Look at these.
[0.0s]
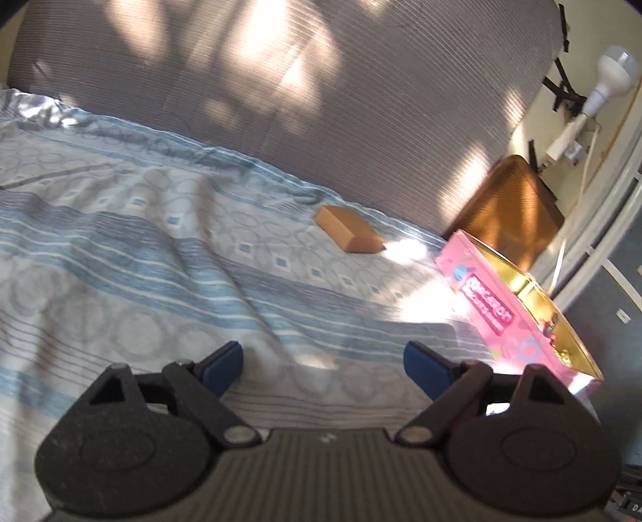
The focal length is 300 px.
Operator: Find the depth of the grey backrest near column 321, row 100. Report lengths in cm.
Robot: It's roughly 32.4 centimeters from the lens.
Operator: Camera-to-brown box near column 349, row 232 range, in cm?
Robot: The camera is 33.0 centimeters from the brown box near column 349, row 232.
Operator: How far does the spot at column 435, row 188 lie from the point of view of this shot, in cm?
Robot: 45.0 centimeters.
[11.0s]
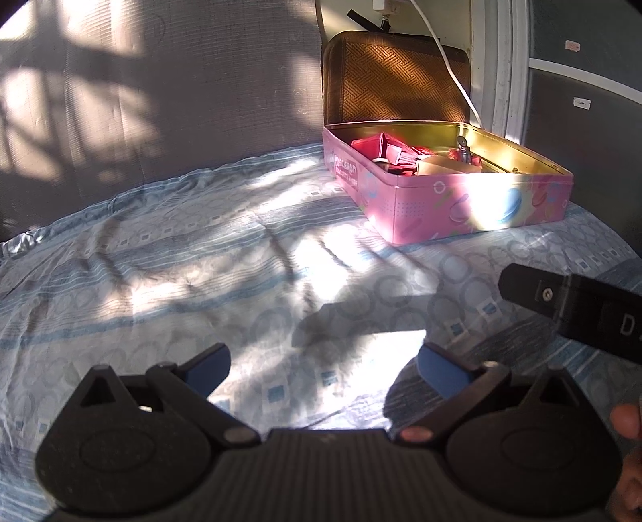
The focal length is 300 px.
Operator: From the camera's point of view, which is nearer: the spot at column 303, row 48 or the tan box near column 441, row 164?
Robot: It's the tan box near column 441, row 164.
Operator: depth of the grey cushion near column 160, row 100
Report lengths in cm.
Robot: I'd estimate 37.3 centimeters.
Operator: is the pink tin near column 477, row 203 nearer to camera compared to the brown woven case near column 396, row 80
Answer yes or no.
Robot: Yes.
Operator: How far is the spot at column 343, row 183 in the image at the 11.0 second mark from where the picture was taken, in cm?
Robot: 40.5 centimeters or so.
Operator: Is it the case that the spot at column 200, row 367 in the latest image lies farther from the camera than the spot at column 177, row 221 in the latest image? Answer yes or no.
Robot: No.
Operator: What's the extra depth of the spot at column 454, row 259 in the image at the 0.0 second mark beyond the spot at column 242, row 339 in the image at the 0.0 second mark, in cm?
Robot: 28.3 centimeters.
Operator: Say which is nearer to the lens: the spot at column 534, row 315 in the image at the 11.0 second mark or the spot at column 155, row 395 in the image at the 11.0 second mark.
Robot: The spot at column 155, row 395 in the image at the 11.0 second mark.
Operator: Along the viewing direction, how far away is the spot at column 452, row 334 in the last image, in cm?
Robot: Maybe 19.7 centimeters.
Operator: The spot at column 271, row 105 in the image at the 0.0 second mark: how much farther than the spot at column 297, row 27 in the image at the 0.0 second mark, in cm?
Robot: I'd say 6.3 centimeters.
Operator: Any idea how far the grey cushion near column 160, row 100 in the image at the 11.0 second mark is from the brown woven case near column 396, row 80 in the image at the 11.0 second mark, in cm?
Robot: Best guess: 42.6 centimeters.
